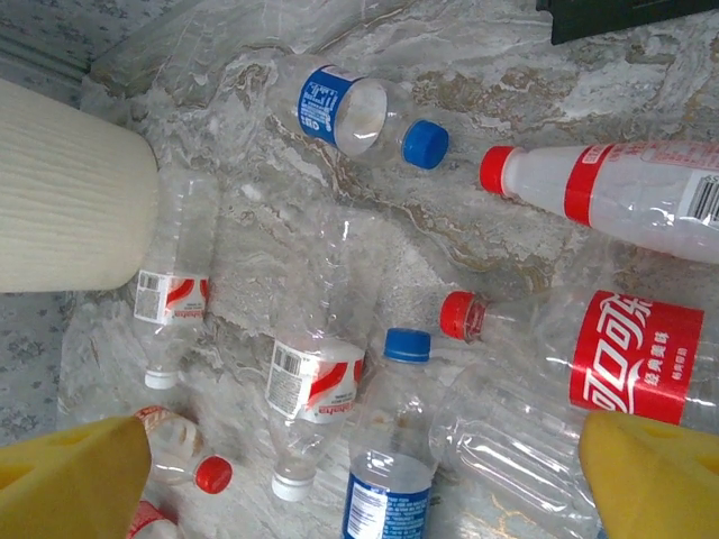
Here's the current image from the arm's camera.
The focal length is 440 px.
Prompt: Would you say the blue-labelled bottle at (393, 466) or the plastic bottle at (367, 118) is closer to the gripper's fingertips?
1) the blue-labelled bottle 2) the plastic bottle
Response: 1) the blue-labelled bottle

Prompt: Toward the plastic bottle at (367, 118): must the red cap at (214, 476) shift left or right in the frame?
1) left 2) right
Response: 2) right

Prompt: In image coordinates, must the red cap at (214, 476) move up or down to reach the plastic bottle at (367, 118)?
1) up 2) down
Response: 1) up

